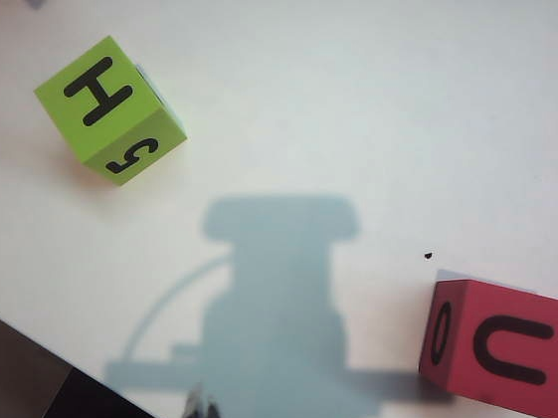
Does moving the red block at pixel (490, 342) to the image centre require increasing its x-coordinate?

no

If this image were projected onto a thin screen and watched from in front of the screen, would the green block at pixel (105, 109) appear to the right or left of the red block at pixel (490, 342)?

left

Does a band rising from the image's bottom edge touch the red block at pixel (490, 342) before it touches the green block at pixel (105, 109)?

yes

